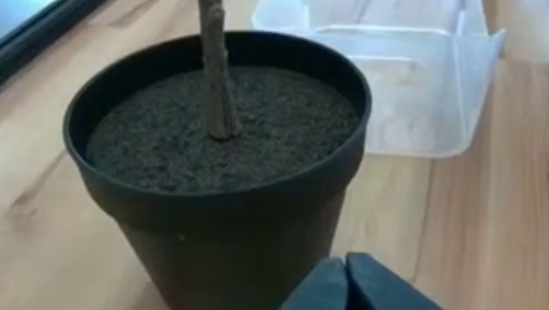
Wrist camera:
Looking through the camera, the surface at x=91, y=297 is about 11.6 inches away.
Between the surface at x=199, y=199 and the plant pot seen at x=219, y=171, the more distant from the lens is the plant pot seen at x=219, y=171.
From the viewpoint of this photo, the surface at x=494, y=95 is 16.7 inches away.
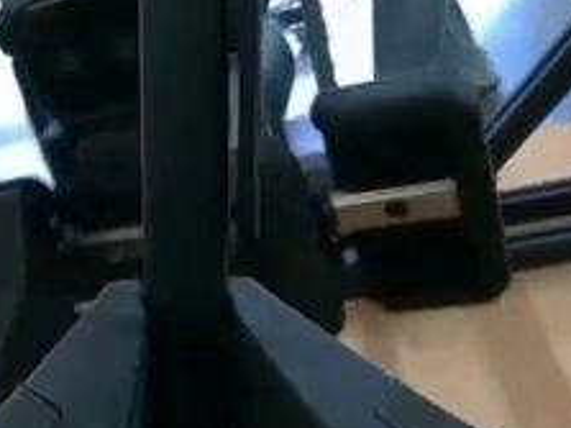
Looking through the camera, the surface at x=559, y=62 is about 22.5 inches away.
Between the surface at x=531, y=262 and the dark stick seen at x=183, y=193, the more distant from the lens is the surface at x=531, y=262.
From the viewpoint of this photo, the surface at x=390, y=288 is 9.9 inches away.
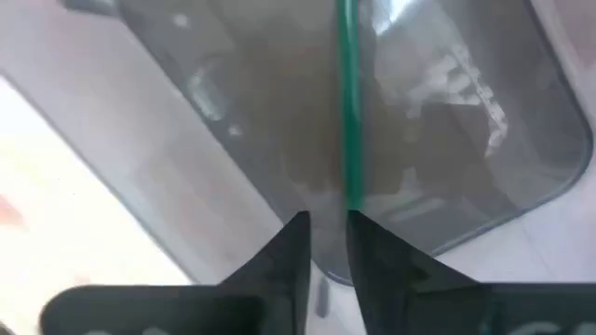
Looking through the camera, the surface at x=492, y=35 is about 4.1 inches away.
Between the surface at x=480, y=238 and the surface at x=567, y=75, the more distant from the lens is the surface at x=480, y=238.
From the viewpoint of this photo, the surface at x=275, y=271 is 2.5 inches away.
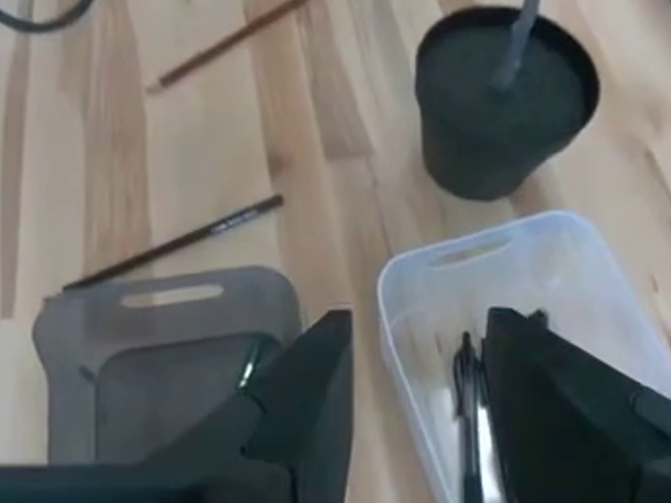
Looking through the camera, the surface at x=642, y=82 is about 20.7 inches away.
Between the surface at x=176, y=406 and the surface at x=556, y=369, the more distant from the lens is the surface at x=176, y=406.
From the viewpoint of this photo, the surface at x=634, y=41 is 21.5 inches away.
